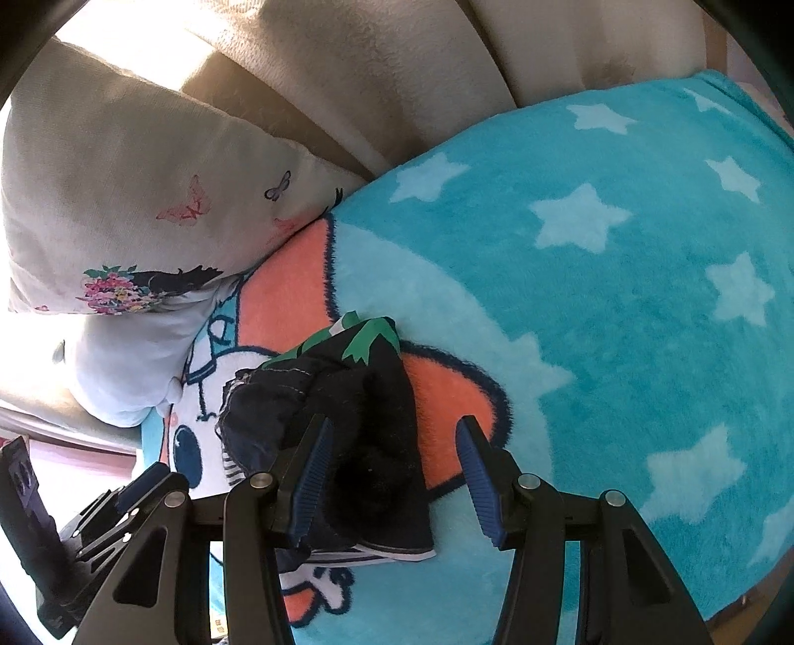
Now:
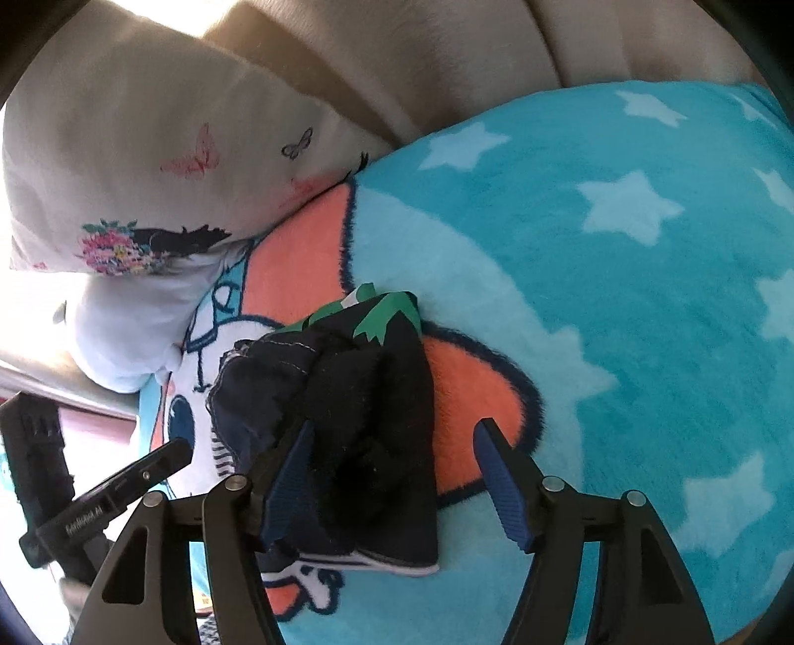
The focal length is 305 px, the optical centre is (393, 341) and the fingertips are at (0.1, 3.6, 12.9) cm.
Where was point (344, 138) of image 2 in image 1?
[320, 176]
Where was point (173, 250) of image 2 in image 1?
[171, 290]
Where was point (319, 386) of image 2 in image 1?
[317, 403]
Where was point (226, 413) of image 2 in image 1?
[235, 434]
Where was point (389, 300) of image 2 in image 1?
[370, 325]
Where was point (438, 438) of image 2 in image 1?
[423, 440]
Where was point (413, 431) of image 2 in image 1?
[401, 436]
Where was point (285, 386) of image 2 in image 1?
[287, 406]
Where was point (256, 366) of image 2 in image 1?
[261, 390]
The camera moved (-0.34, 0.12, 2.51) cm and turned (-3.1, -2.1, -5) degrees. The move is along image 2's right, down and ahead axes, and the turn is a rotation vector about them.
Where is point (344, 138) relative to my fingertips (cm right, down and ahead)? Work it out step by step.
Same point in image 1: (320, 176)
Lens distortion: too large to triangulate
Estimated depth ≈ 20.4 cm
Right of the camera ≈ -3.9 cm
Down from the camera ≈ -16.5 cm
Offset = (right, down, depth) − fingertips = (-3.9, -16.5, 20.4) − (0.1, 3.6, 12.9) = (-4.0, -20.1, 7.5) cm
Is that point where the fingertips would close? no
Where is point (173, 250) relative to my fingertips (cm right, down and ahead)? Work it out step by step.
Same point in image 1: (171, 290)
Lens distortion: too large to triangulate
Estimated depth ≈ 21.3 cm
Right of the camera ≈ -19.8 cm
Down from the camera ≈ -8.2 cm
Offset = (right, down, depth) − fingertips = (-19.8, -8.2, 21.3) − (0.1, 3.6, 12.9) = (-19.9, -11.8, 8.4) cm
Is that point where the fingertips would close? no
